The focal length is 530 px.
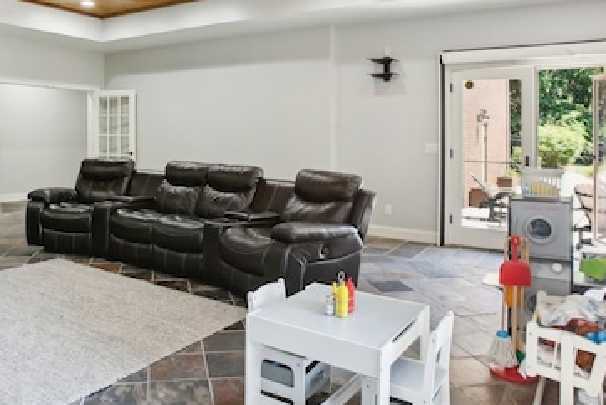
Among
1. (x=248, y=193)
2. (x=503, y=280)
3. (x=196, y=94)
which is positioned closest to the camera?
(x=503, y=280)

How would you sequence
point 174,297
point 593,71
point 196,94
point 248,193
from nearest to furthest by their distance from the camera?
1. point 174,297
2. point 248,193
3. point 593,71
4. point 196,94

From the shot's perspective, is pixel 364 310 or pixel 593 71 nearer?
pixel 364 310

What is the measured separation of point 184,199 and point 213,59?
3.12 m

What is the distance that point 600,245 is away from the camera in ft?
19.4

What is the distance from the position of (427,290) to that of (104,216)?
3.04m

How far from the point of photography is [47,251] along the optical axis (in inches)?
210

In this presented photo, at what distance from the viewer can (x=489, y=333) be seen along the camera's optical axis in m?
3.71

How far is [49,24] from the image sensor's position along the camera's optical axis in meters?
7.03

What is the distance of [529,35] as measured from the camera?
572 centimetres

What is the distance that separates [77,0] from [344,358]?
651cm

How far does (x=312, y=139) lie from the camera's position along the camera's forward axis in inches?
273

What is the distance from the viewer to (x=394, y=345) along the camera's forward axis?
7.40ft

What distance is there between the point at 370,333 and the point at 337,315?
0.77ft

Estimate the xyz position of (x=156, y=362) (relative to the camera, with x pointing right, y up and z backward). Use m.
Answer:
(-0.83, -0.89, -3.02)

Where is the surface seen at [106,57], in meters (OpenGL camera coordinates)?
(-3.50, 2.57, -8.89)

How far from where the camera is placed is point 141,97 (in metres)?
8.43

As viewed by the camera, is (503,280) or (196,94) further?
(196,94)

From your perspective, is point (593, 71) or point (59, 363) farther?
point (593, 71)

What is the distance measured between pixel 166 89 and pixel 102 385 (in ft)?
20.2

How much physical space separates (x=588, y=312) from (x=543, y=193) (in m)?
0.98

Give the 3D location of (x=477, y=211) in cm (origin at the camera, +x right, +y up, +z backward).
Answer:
(191, -7, -623)

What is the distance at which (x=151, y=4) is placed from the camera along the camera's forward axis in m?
6.98
